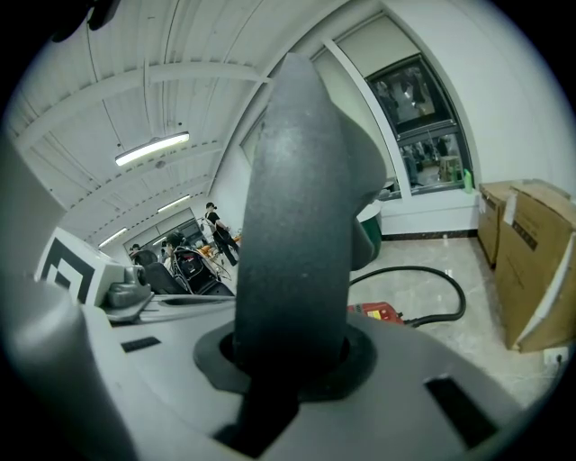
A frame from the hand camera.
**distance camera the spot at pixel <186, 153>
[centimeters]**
around 218.8cm

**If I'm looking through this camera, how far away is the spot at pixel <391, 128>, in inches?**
around 41.3in

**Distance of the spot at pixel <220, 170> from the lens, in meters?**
around 3.648m

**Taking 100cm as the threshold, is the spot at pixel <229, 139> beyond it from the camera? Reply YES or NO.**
YES

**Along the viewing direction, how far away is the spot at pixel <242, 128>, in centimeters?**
around 221.7cm

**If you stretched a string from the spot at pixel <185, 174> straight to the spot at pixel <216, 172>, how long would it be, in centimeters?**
around 94.1cm

